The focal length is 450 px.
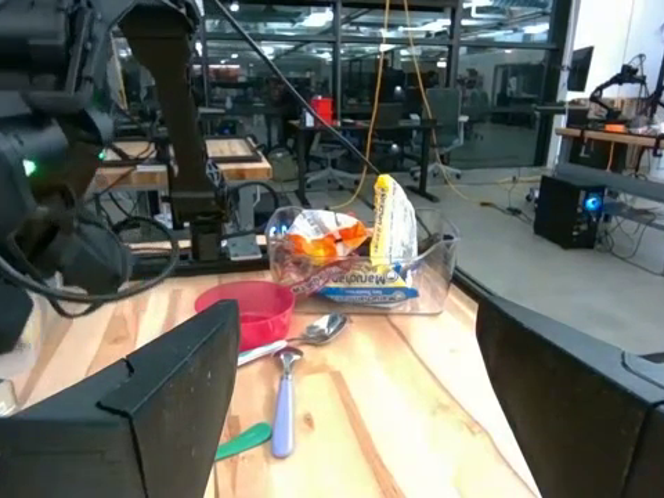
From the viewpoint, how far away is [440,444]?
15.08 inches

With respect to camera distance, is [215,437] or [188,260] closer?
[215,437]

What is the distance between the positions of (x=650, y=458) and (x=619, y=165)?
12.626ft

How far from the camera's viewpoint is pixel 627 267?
117.12 inches

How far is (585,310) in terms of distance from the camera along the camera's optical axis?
7.874 ft

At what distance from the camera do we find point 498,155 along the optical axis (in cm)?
509.5

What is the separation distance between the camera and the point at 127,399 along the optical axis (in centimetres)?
6.1

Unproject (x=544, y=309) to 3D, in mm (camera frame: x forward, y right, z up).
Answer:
(2410, 1129, -319)

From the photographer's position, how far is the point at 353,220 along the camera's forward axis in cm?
59.5

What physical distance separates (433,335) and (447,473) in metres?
0.21

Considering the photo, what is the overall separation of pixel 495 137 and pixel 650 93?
1726 millimetres

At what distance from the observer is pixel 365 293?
23.53 inches

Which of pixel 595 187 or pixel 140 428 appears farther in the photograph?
pixel 595 187

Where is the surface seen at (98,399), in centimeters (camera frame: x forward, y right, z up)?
(6.1, -3.2, -2.1)

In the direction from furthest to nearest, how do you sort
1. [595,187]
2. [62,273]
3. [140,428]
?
[595,187]
[62,273]
[140,428]

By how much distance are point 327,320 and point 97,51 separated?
375mm

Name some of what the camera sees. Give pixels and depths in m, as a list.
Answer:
- snack bin (361,263): 0.600 m

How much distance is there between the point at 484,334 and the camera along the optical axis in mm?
104
